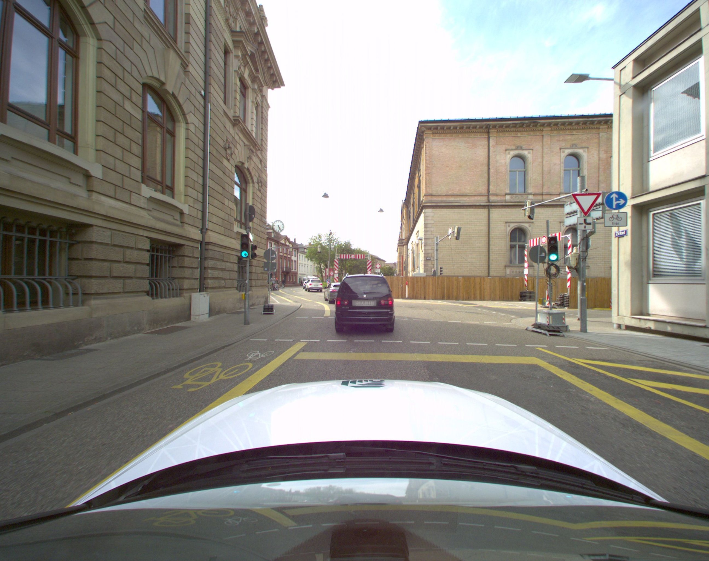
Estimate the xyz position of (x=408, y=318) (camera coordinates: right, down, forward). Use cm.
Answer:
(198, 160, 1080)

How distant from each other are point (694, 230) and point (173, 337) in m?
14.1

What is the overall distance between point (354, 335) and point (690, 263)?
9281 mm

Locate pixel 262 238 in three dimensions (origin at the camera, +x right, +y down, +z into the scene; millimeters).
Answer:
(-6186, -2546, 16957)

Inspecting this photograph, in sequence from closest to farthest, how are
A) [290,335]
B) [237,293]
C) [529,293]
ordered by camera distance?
[290,335] < [237,293] < [529,293]

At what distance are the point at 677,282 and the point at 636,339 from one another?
7.06 ft

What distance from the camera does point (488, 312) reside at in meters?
14.0

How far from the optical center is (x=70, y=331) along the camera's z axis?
5.49 m

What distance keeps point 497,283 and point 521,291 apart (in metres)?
2.08

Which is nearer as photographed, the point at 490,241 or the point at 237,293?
the point at 237,293

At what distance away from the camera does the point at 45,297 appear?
5.78 m

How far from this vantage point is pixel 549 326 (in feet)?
26.4

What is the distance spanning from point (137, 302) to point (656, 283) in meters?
14.9

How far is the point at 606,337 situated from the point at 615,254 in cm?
316

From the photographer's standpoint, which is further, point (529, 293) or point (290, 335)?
point (529, 293)

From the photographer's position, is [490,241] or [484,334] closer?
[484,334]

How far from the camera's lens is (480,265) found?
2770 cm

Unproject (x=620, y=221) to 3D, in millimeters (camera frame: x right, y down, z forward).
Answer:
(8037, -1748, 8170)

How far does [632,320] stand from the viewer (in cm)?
830

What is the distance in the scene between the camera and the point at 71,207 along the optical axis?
18.1ft

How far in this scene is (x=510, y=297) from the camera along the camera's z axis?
2250 cm

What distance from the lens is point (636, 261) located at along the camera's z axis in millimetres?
8374

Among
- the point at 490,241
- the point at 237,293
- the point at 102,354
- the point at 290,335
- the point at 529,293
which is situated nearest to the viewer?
the point at 102,354
